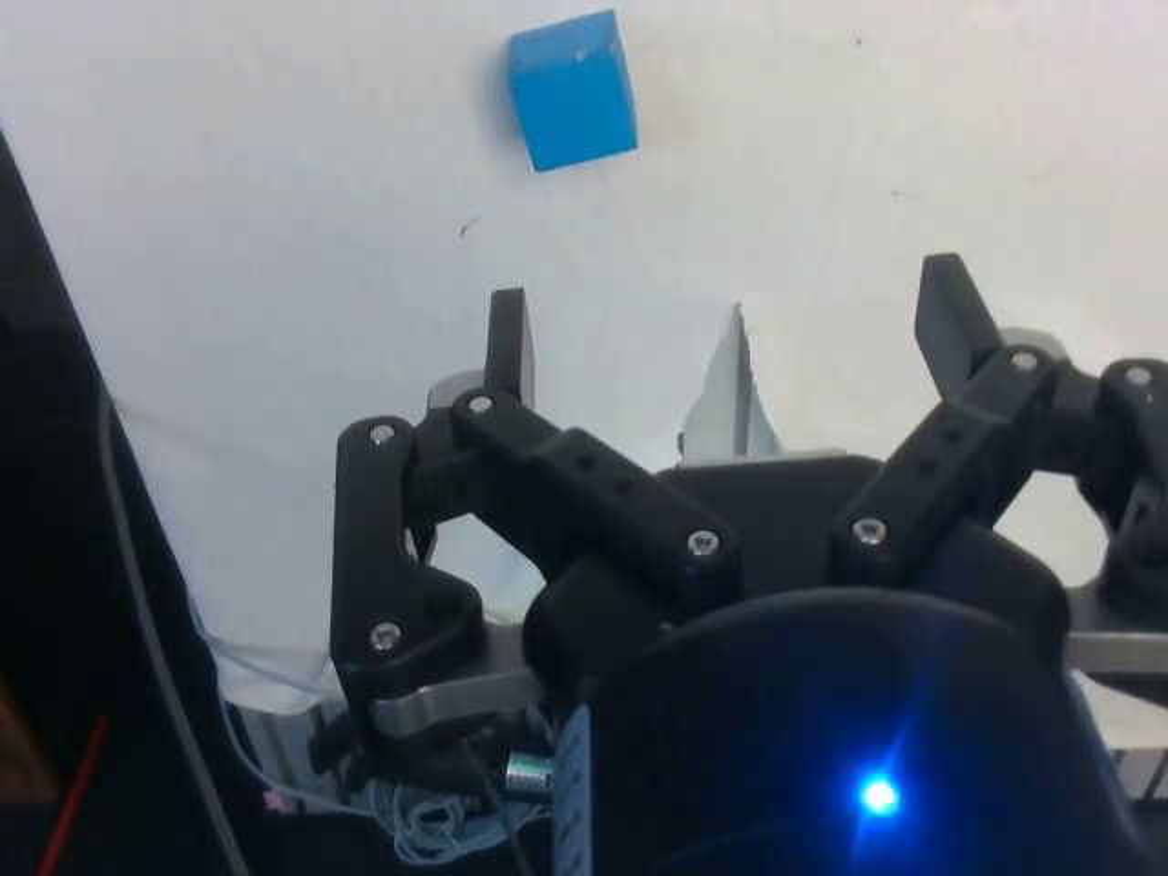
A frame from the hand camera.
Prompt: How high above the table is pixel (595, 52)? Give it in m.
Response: Its height is 0.05 m.

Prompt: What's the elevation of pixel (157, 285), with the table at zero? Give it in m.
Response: Its height is 0.00 m.

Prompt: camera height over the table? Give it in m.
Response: The camera is at 0.54 m.

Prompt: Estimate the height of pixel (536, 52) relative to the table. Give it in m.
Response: It's 0.03 m up.

